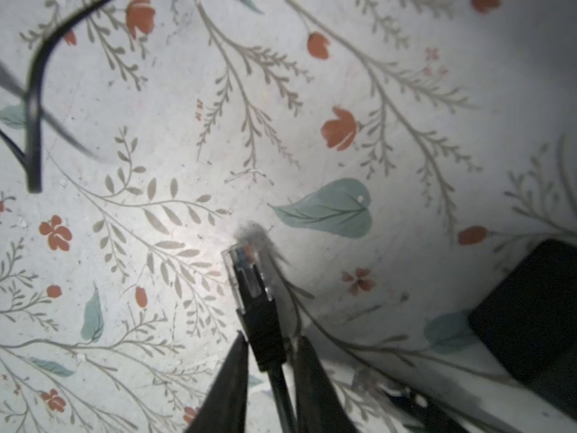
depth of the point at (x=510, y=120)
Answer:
approx. 7.3 centimetres
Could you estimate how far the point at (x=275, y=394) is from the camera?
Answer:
approx. 9.2 centimetres
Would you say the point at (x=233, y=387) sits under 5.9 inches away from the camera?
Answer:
yes
